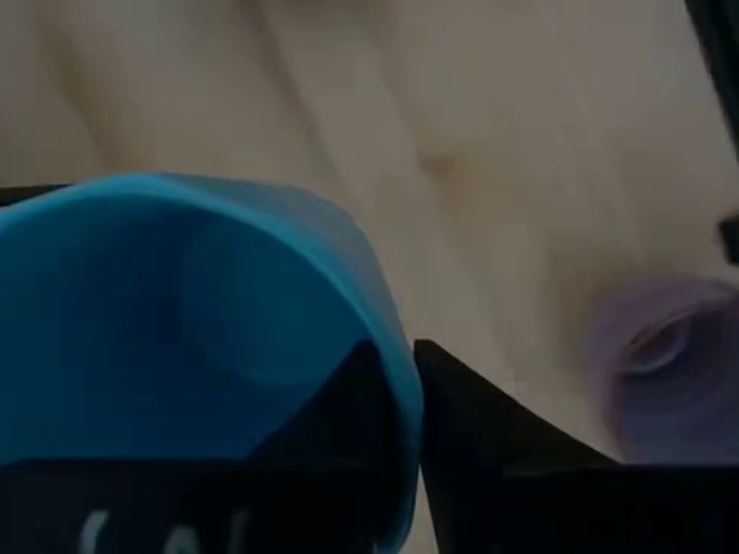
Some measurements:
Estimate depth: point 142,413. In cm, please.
12.7 cm.
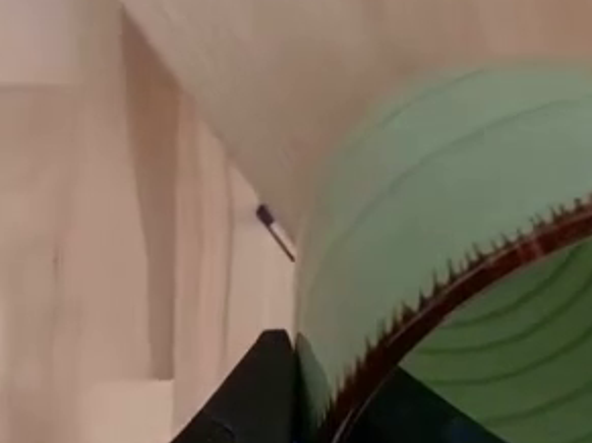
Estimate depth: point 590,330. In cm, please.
15.0 cm.
